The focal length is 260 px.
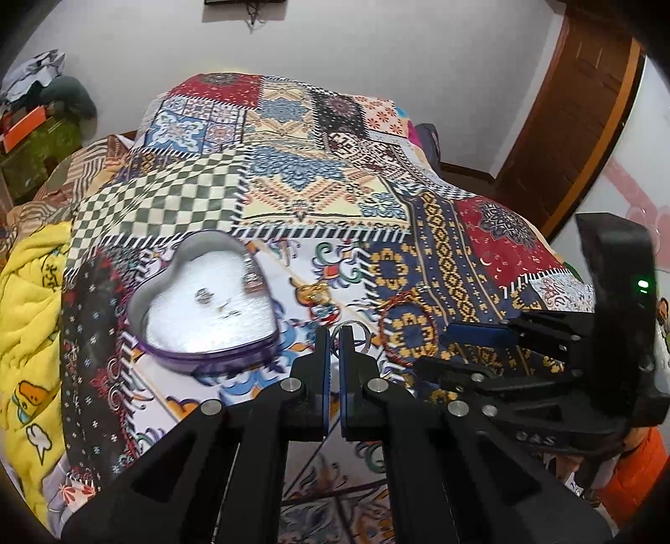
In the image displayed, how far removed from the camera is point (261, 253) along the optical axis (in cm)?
21.4

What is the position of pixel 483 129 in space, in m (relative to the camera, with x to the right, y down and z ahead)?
(1.138, -1.078, 1.530)

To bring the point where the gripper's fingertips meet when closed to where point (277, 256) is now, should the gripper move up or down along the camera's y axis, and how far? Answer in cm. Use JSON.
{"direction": "up", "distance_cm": 4.6}

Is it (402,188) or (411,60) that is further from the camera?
(411,60)

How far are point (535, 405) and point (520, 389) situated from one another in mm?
14

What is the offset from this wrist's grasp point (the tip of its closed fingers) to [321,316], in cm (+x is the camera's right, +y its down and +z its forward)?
(-1.1, 0.1, 6.1)

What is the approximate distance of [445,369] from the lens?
0.137m

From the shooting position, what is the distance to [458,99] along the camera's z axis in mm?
1310

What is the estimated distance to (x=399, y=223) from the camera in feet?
0.842

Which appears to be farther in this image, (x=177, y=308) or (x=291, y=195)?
(x=291, y=195)

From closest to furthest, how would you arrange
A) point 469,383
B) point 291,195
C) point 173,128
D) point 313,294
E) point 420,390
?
point 469,383 < point 420,390 < point 313,294 < point 291,195 < point 173,128

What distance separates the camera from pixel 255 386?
0.143 meters

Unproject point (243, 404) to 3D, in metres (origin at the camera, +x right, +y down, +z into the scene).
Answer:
(-0.030, 0.044, 0.072)

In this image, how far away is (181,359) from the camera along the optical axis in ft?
0.407

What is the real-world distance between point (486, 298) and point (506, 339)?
10.1 cm

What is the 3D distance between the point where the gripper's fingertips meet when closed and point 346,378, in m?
0.044

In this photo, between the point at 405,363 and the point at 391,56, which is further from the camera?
the point at 391,56

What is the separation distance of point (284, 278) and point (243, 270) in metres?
0.045

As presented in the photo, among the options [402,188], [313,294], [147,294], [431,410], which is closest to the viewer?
[431,410]

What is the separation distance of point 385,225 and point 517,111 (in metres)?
2.194

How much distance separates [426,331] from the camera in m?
0.206

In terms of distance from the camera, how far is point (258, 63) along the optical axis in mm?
964

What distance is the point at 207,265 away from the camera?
16.7cm

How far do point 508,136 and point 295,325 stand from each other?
234.1cm

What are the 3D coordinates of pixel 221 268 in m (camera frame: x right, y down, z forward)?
(-0.080, -0.001, 0.168)

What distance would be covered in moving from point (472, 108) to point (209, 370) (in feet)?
6.636

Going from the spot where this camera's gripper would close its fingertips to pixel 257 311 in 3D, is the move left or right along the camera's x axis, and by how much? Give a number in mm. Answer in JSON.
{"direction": "left", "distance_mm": 48}
